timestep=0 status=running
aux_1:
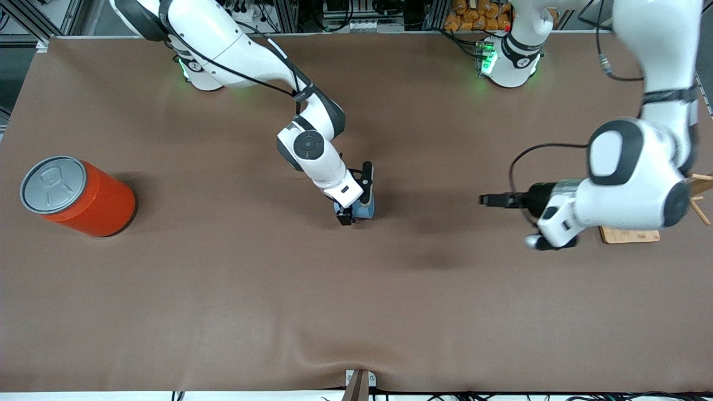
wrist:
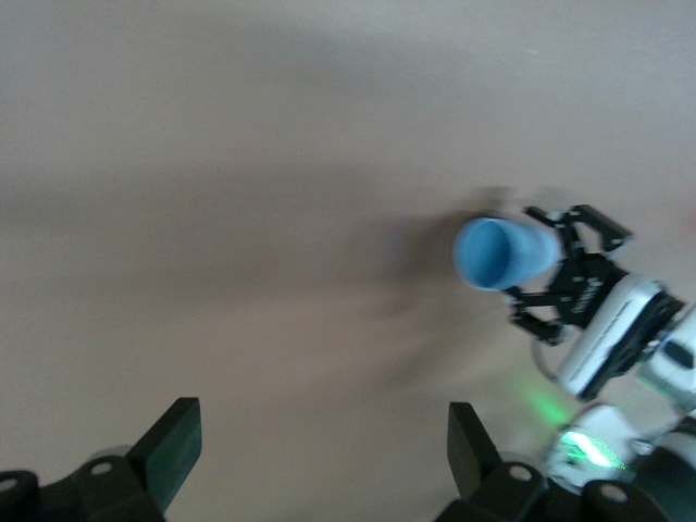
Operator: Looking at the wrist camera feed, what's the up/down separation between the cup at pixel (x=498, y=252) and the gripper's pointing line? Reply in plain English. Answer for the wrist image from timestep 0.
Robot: 0.050 meters up.
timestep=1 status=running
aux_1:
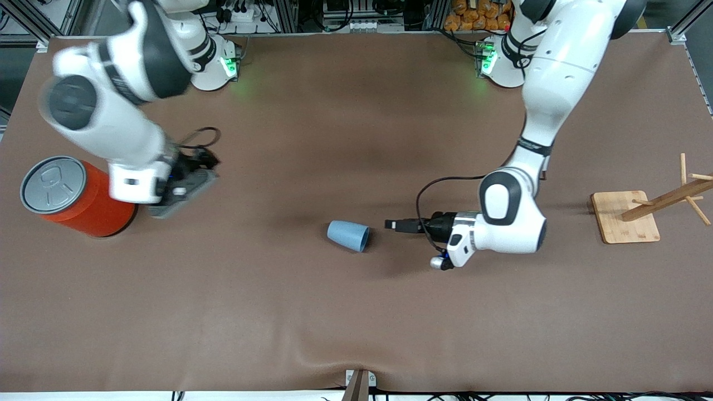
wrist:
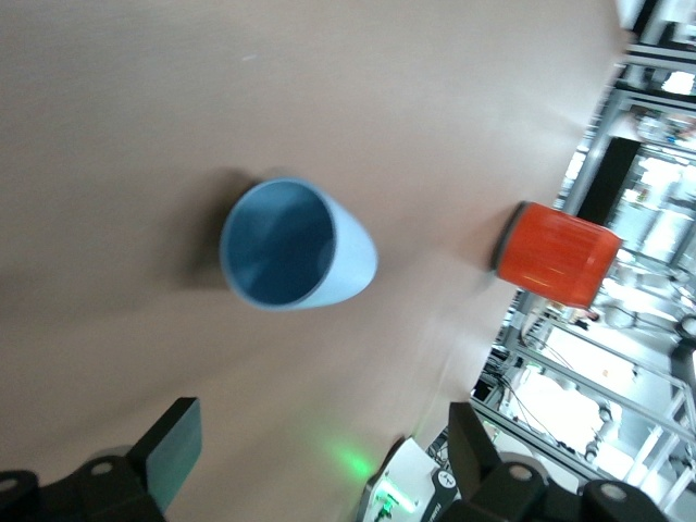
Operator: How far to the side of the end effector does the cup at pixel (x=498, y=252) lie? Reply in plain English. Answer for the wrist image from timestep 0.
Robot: Roughly 0.168 meters right for the cup at pixel (x=498, y=252).
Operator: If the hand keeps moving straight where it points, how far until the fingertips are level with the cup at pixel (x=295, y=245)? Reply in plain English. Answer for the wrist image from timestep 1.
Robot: 0.148 meters or so.
